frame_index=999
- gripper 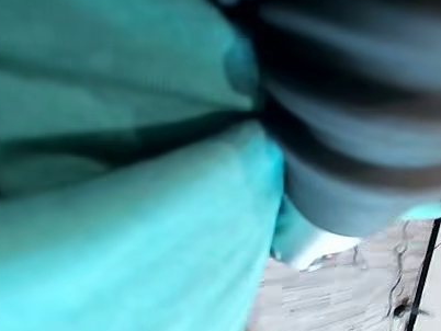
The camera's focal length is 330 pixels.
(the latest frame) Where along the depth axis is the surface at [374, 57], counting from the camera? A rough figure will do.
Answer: 7 centimetres
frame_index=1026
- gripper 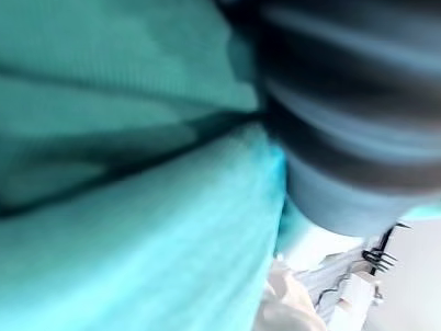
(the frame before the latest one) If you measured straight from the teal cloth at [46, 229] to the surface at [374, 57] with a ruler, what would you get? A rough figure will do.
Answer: 7 centimetres
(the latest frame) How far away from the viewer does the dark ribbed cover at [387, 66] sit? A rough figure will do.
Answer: 7 centimetres
